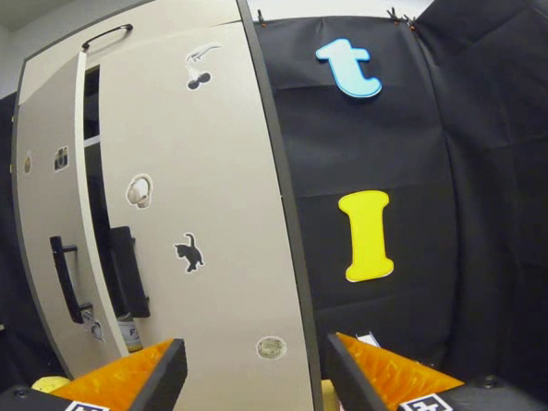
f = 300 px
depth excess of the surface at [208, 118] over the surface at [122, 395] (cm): 29.8
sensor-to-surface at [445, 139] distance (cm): 85.1
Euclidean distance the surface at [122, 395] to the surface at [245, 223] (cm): 30.3
